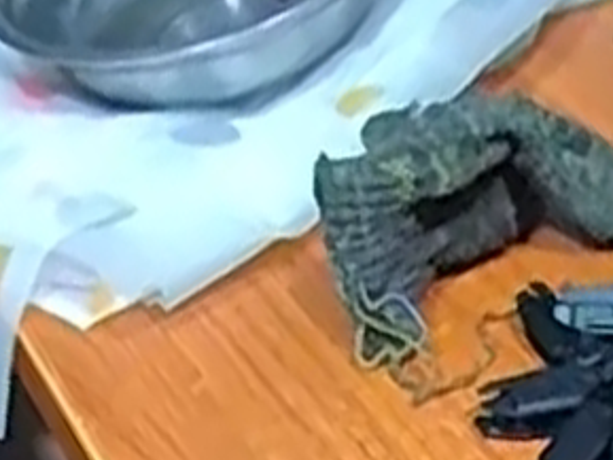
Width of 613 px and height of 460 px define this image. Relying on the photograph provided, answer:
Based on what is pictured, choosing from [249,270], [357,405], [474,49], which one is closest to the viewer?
[357,405]

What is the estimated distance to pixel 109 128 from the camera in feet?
2.078

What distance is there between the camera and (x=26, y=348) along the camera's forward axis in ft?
1.821

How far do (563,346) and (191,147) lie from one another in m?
0.189

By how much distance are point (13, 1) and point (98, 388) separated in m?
0.232

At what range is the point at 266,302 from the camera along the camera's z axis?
0.564 meters

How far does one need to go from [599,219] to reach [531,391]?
9.4cm

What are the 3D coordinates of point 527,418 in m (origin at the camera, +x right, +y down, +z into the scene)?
(0.075, 0.064, 0.509)

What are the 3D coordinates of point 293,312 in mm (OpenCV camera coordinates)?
(-5, 31, 558)

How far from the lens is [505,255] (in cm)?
58.9

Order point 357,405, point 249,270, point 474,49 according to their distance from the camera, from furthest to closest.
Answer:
point 474,49, point 249,270, point 357,405

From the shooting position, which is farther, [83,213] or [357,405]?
[83,213]

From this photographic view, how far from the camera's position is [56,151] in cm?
62.3

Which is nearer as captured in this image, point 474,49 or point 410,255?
point 410,255

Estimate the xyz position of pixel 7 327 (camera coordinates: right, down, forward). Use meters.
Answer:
(-0.114, 0.037, 0.562)

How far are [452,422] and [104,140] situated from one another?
7.88 inches

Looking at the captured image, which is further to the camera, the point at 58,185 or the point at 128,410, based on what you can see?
the point at 58,185

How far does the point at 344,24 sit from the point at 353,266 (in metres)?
0.174

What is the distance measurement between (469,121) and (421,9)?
0.137 meters

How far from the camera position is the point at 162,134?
0.648 metres

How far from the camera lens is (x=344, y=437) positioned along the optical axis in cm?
51.4

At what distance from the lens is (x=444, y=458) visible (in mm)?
509

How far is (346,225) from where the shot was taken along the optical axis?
52.3 centimetres
